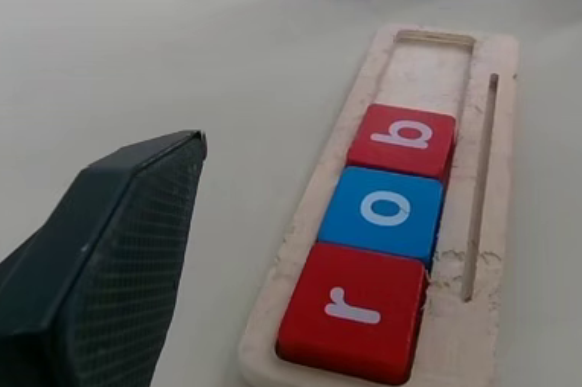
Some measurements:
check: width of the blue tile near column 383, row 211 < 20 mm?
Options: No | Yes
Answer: No
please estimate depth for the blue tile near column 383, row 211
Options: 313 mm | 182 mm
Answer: 182 mm
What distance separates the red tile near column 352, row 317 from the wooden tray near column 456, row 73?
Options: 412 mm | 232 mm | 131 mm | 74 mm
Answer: 131 mm
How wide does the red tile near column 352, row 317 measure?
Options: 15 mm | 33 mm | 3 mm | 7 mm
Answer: 33 mm
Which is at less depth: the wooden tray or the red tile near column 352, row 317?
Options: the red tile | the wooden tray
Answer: the red tile
